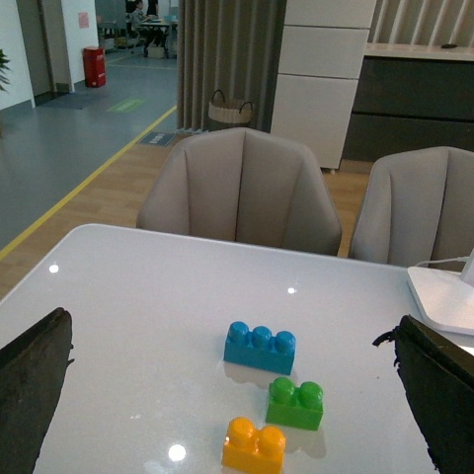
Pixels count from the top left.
The real-world length of the blue brick located at [253, 348] comes to approximately 90 mm.
